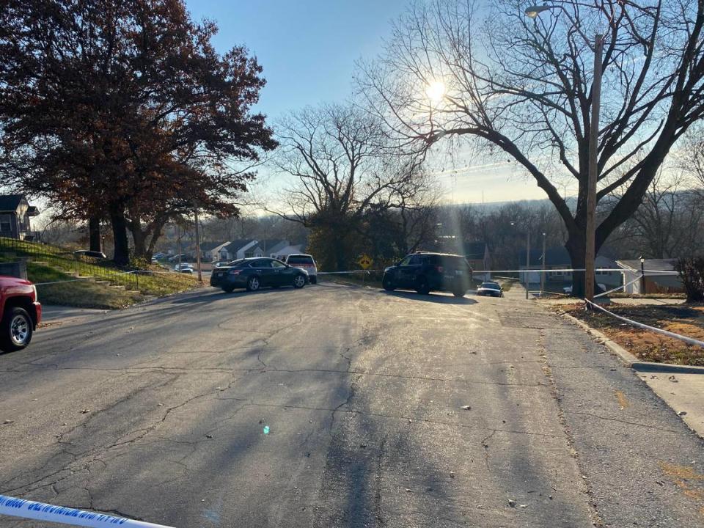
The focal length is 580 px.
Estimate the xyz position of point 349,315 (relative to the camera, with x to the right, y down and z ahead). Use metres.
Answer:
(-0.06, 1.28, 14.34)

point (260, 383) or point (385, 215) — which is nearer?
point (260, 383)

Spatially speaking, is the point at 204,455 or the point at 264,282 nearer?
the point at 204,455

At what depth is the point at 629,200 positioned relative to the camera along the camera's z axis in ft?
66.3

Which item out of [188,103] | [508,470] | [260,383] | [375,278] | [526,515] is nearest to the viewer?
[526,515]

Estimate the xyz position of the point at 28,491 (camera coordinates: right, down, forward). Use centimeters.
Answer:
(-235, 166, 423)

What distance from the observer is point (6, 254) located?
24594 mm

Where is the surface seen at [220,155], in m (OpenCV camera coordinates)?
(-6.87, -5.65, 30.31)

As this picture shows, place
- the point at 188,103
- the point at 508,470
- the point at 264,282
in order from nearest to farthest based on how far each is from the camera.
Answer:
the point at 508,470 < the point at 264,282 < the point at 188,103

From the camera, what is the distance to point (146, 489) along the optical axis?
4250 mm

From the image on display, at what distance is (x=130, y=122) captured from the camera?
81.0ft

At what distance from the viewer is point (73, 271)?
22.8 m

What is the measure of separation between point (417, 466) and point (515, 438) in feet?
3.98

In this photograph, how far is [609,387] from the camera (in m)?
7.19

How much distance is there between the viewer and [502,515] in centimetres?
388

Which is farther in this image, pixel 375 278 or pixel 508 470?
pixel 375 278

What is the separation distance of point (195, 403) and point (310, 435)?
1.76 metres

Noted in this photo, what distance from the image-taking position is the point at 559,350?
9.77 metres

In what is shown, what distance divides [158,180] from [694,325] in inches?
893

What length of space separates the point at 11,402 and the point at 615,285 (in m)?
65.2

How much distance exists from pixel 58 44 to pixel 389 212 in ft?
95.8

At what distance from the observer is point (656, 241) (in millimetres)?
57281

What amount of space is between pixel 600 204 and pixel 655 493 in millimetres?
47312
